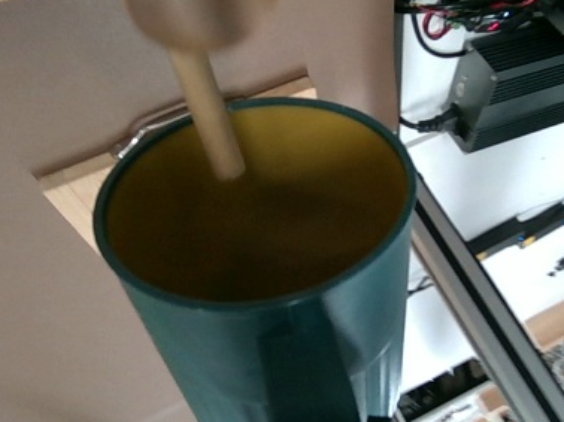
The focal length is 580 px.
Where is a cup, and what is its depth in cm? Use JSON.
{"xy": [263, 279], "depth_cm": 19.4}
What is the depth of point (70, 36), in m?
0.382
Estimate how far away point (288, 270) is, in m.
0.193
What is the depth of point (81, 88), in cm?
41.7
